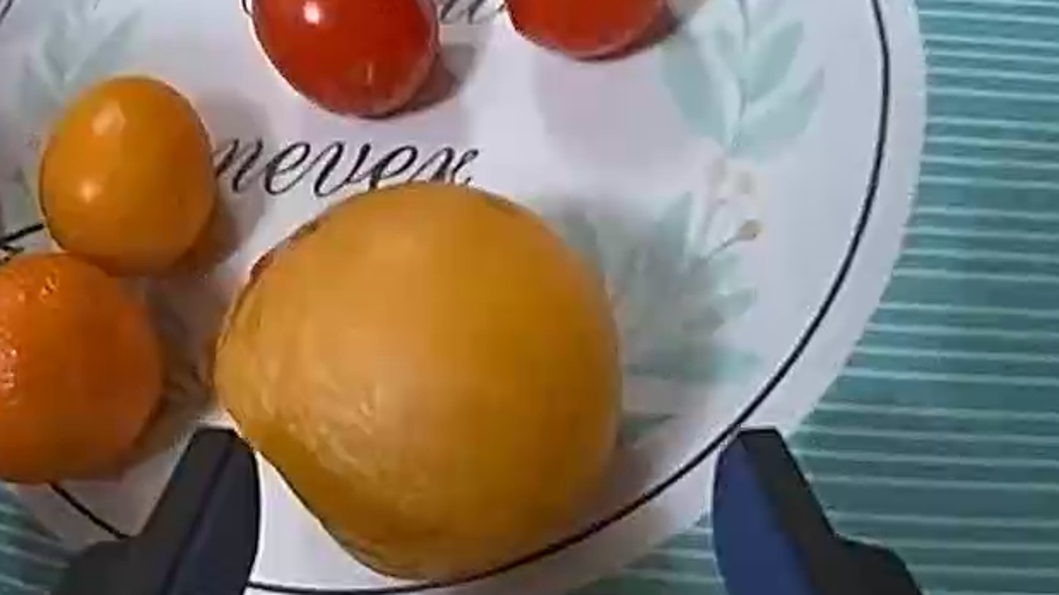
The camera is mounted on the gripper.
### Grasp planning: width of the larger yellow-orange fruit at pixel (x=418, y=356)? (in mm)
about 46 mm

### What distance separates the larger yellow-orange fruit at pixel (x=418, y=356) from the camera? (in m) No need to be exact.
about 0.12 m

